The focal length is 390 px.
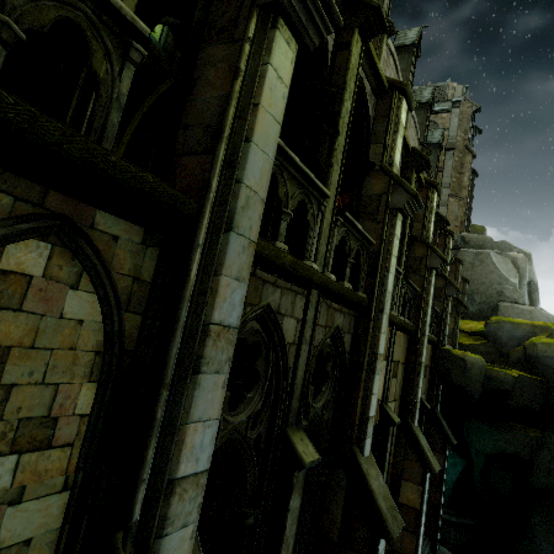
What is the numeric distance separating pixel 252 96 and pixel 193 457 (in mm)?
3462

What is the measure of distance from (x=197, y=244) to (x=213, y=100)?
1579 millimetres

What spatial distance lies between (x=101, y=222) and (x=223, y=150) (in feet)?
4.39

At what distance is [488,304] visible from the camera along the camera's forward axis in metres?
31.0

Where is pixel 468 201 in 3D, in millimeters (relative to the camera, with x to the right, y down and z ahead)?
(17148, -6935, 35854)

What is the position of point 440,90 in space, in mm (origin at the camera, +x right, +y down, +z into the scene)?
(16095, -18556, 38506)

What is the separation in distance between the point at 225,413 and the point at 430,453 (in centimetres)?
1085

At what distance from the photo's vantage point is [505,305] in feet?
98.4

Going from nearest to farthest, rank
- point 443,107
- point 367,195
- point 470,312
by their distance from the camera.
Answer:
point 367,195
point 470,312
point 443,107

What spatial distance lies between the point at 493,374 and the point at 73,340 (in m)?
21.7

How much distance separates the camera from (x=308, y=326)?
6.63m

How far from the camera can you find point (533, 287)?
36.7 m

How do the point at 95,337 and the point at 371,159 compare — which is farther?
the point at 371,159

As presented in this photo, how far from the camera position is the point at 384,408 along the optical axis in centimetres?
1137

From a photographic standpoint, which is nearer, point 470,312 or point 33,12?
point 33,12

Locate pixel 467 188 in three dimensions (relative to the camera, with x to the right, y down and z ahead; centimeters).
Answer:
(1692, -798, 3551)

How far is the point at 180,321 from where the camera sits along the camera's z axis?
3.49 m

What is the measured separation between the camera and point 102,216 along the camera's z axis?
3.09 metres

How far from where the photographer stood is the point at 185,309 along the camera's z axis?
3511 mm

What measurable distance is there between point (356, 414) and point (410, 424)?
613 centimetres

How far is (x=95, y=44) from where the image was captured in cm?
294

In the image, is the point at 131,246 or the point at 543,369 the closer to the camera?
the point at 131,246

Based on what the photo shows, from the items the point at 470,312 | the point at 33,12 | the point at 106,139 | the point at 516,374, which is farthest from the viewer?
the point at 470,312
